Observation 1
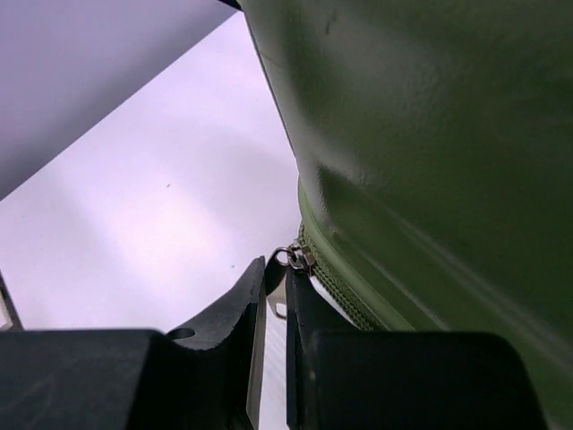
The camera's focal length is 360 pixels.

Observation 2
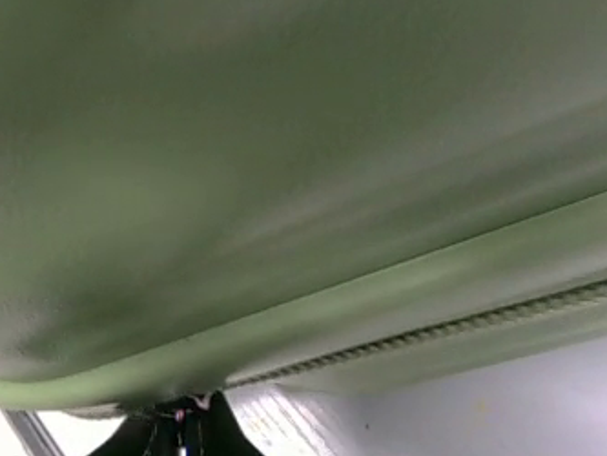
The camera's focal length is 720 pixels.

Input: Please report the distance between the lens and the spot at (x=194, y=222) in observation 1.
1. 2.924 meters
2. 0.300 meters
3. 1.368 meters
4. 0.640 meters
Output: 2
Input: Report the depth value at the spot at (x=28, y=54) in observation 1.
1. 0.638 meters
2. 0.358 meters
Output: 2
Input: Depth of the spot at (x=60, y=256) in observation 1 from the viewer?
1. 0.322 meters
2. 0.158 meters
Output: 1
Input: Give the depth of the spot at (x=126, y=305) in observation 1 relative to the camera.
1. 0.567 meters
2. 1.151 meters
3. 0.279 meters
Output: 3
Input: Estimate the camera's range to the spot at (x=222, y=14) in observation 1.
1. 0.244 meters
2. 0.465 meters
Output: 2
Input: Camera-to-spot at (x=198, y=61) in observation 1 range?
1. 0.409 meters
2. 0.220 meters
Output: 1
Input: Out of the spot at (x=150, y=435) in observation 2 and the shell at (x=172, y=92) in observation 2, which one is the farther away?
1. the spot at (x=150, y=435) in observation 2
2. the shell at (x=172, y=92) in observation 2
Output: 1
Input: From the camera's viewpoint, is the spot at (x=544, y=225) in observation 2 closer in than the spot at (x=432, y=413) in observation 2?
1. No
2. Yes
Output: 2
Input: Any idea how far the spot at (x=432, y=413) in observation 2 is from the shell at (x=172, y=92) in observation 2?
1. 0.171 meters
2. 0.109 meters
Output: 1
